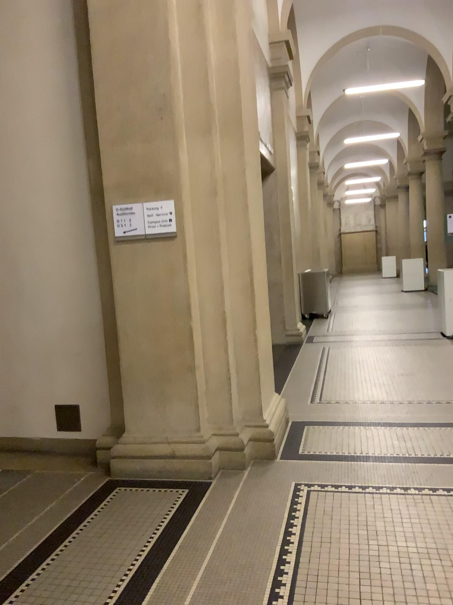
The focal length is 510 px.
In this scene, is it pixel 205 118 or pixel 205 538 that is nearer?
pixel 205 538

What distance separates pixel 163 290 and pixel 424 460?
6.68 feet

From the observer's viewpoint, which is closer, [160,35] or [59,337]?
[160,35]

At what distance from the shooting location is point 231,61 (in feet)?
11.3

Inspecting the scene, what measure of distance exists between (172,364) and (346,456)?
1343 mm

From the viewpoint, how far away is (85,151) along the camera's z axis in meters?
3.67

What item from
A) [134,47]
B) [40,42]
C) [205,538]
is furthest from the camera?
[40,42]

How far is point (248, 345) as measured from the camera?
3.65 metres

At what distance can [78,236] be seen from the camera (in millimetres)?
3756

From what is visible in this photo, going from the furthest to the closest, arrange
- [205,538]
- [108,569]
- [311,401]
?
1. [311,401]
2. [205,538]
3. [108,569]

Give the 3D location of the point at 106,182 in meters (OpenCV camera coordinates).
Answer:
(-0.80, -0.78, 3.34)

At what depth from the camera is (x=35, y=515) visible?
292cm

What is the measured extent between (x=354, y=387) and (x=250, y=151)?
2.64m

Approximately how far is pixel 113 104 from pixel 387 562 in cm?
302

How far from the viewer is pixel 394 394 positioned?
15.3 ft

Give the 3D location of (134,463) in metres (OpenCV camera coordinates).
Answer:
(-0.62, 1.08, 3.36)

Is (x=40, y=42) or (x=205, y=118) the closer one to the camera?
(x=205, y=118)

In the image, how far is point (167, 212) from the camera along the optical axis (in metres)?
3.26

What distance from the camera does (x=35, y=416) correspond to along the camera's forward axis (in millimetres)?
3990

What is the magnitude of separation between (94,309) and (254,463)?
5.28ft

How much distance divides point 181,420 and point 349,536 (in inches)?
53.4

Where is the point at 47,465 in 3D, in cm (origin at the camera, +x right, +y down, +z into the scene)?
(-134, 122, 375)

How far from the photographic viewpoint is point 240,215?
350cm
